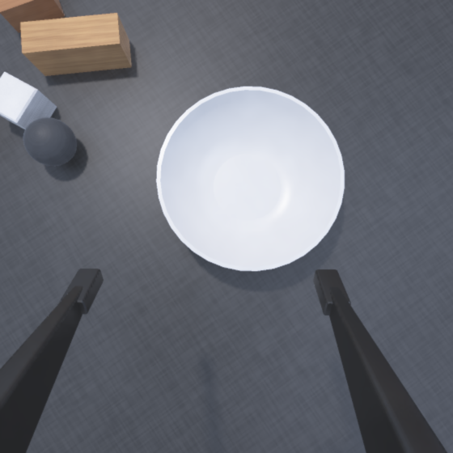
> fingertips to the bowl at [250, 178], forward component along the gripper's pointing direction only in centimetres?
17.8 cm
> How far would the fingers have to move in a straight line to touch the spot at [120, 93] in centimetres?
25.5 cm
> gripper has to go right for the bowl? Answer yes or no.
yes
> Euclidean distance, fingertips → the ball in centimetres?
21.6 cm
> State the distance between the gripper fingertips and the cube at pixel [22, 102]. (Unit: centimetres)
25.7 cm
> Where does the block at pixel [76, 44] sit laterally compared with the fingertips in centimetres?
12.8 cm left
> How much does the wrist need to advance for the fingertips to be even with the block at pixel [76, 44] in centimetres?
22.1 cm
